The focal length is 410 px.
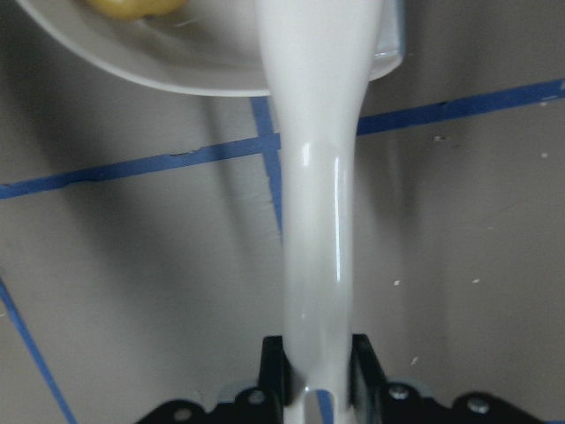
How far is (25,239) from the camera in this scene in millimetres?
297

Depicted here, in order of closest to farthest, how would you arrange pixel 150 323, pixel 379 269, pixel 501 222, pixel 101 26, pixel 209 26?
pixel 101 26 < pixel 209 26 < pixel 501 222 < pixel 379 269 < pixel 150 323

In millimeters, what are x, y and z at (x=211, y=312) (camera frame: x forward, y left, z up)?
(297, 52, -72)

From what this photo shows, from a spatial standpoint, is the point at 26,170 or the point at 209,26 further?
the point at 26,170

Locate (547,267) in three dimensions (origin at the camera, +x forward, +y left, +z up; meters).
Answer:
(0.243, -0.158, -0.032)

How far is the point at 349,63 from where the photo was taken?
0.393ft

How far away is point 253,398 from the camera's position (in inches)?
4.40

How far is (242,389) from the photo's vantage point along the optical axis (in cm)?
11.6

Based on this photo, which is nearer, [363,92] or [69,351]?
[363,92]

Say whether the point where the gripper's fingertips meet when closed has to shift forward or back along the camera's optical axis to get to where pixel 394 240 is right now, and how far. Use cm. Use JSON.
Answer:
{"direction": "forward", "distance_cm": 9.1}

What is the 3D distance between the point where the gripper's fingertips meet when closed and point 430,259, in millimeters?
125

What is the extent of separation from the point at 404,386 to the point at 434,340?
0.589 ft

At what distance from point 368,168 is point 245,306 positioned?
131 millimetres

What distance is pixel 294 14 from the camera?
4.54 inches

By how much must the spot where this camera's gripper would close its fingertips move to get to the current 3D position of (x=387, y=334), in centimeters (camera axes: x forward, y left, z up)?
(12.0, -5.9, -2.5)

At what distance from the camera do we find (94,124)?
25.2cm

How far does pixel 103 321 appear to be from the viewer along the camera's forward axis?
0.32 m

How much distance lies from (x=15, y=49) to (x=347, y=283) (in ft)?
0.79

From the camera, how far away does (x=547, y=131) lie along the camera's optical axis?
0.699ft

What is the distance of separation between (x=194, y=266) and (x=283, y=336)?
0.505 feet

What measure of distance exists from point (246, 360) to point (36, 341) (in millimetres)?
180

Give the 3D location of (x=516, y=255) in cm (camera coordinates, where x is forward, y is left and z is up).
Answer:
(24.3, -13.8, -2.5)

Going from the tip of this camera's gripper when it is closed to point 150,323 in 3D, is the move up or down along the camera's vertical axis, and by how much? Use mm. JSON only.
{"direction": "down", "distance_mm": 26}

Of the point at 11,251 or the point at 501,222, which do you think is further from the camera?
the point at 11,251

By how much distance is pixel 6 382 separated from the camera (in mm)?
368

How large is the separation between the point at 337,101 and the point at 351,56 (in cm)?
1.3

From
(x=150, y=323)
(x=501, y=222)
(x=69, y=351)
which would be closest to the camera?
(x=501, y=222)
